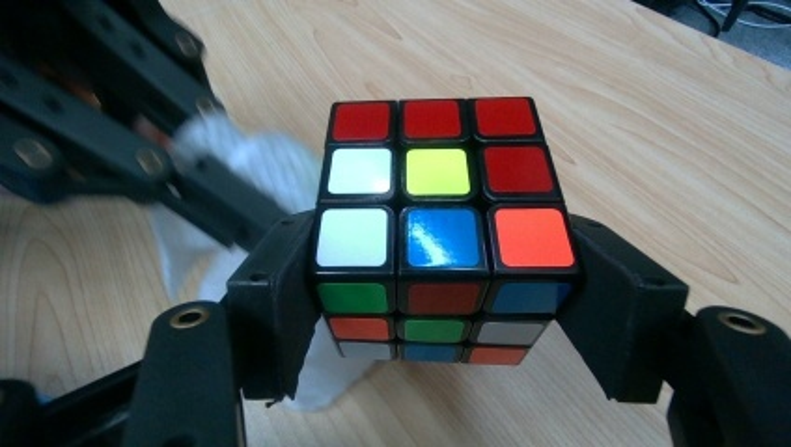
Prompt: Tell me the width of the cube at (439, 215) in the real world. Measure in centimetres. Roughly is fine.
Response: approx. 5 cm

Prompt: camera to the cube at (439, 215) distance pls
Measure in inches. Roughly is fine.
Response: approx. 3 in

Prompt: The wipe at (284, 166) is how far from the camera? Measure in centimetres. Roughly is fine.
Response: approx. 11 cm

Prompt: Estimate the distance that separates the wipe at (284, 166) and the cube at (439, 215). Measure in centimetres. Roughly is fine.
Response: approx. 5 cm

